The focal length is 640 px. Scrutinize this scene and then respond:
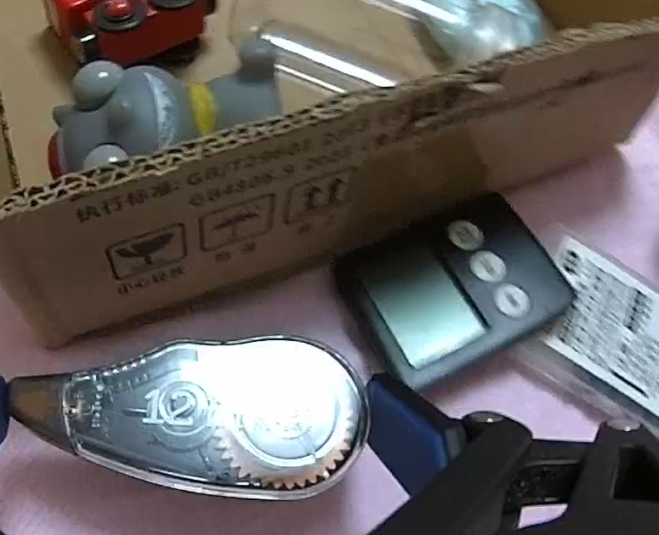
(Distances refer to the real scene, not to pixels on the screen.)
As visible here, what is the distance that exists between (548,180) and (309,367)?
0.146 meters

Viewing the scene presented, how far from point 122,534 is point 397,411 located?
0.087m

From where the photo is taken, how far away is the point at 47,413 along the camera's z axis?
128 mm

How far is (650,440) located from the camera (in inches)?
3.67

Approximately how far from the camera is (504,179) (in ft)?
0.715

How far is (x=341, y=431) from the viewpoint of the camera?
0.137m

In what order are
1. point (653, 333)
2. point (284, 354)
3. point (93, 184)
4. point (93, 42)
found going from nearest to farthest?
point (93, 184) < point (284, 354) < point (93, 42) < point (653, 333)

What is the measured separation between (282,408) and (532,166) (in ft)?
0.444

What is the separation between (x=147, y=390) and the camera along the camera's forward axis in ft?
0.441

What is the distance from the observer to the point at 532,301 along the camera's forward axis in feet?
0.638

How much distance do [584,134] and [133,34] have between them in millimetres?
164

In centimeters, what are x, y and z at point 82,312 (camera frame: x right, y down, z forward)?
(-6.7, 1.3, 16.4)

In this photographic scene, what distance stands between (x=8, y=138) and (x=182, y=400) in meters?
0.121

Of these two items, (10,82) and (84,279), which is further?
(10,82)

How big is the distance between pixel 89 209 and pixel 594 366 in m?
0.164

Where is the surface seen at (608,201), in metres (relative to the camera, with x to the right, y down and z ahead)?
(0.117, -0.025, 0.243)

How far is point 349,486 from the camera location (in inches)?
6.98

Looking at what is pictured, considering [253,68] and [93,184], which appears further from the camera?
[253,68]

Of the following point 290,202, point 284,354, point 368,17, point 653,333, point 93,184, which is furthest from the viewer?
point 368,17

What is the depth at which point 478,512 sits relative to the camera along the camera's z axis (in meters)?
0.077

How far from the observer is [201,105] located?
0.172 meters

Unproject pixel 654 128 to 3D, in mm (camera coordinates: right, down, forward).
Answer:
(159, -61, 270)
